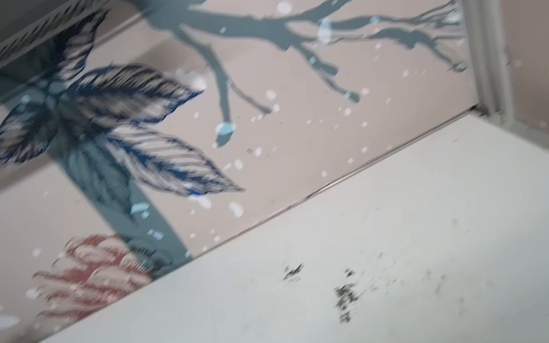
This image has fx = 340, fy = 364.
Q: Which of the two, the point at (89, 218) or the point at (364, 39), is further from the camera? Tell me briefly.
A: That's the point at (89, 218).
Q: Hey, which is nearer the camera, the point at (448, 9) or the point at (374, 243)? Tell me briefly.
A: The closer one is the point at (374, 243).
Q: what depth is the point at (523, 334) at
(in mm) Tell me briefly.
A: Roughly 235 millimeters.
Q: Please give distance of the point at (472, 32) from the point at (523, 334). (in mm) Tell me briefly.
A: Close to 421 millimeters.
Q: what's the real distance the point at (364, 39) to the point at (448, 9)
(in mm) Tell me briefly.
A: Straight line: 129 millimeters.
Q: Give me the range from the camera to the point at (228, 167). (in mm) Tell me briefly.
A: It's roughly 574 millimeters from the lens.
